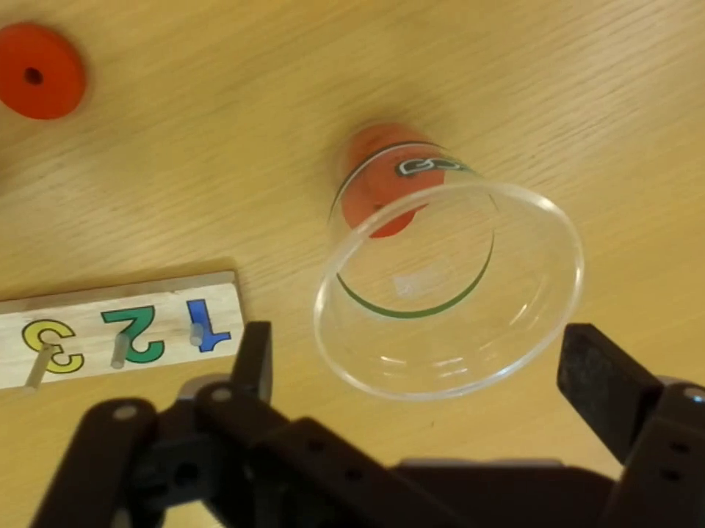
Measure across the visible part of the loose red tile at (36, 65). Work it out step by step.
True size ≈ 3.7 cm
Opposite edges: (11, 109), (57, 32)
Size in the image = √((57 - 11)² + (109 - 32)²) = 90 px
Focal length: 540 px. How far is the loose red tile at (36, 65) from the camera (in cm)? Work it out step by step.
Depth = focal length · true size / size in the image = 540 · 3.7 / 90 = 22.2 cm
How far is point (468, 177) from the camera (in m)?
0.179
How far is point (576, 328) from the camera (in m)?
0.152
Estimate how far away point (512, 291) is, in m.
0.332
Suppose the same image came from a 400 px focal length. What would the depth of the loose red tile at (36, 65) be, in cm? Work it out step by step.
Depth = focal length · true size / size in the image = 400 · 3.7 / 90 = 16.4 cm
